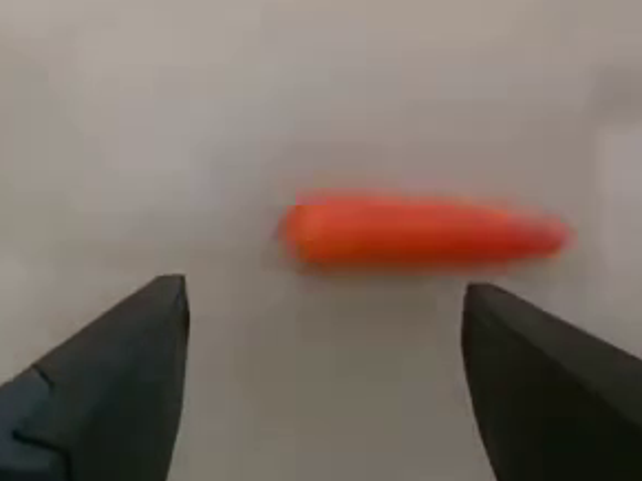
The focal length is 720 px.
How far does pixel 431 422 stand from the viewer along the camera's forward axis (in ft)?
0.481

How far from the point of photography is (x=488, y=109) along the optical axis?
143 mm

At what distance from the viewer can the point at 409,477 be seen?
0.483 feet

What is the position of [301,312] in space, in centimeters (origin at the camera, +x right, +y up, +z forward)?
(-0.4, -1.4, 14.5)

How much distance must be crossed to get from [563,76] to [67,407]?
11.6 centimetres

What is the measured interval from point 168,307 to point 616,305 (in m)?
0.095

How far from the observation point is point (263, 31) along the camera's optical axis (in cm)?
14.1

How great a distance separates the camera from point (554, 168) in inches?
5.69

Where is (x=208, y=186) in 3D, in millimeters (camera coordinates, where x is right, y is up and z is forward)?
(-23, 11, 142)

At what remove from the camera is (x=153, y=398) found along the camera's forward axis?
83mm

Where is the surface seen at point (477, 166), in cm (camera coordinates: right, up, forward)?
(3.1, 1.5, 14.4)

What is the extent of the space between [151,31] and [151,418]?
0.086m

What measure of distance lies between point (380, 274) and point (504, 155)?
3.4 cm

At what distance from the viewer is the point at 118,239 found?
142 millimetres

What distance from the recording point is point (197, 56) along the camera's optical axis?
5.54 inches

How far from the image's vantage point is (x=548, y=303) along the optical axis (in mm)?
146

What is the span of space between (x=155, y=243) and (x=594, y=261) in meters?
0.087

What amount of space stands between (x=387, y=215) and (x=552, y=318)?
5.1cm
